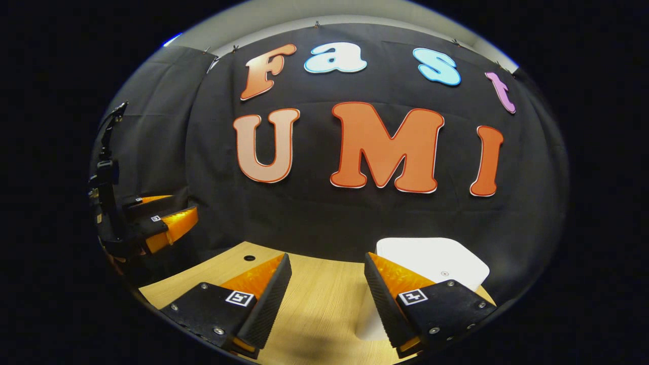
Q1. Looking at this photo, is the spot at x=339, y=89 farther from the camera than the spot at x=226, y=182?
A1. no

Q2. Tell me the distance between the spot at x=339, y=89 and the spot at x=192, y=150. Reply in plain English.
A2. Measured in 3D, the distance from the spot at x=339, y=89 to the spot at x=192, y=150 is 72.8 cm.

Q3. Guess how far the spot at x=300, y=257 is from the lens. Reply in plain English.
A3. The spot at x=300, y=257 is at a depth of 65.4 cm.

Q4. Give the depth of the spot at x=304, y=297 relative to the camera. Reply in plain English.
A4. The range from the camera to the spot at x=304, y=297 is 40.0 cm.

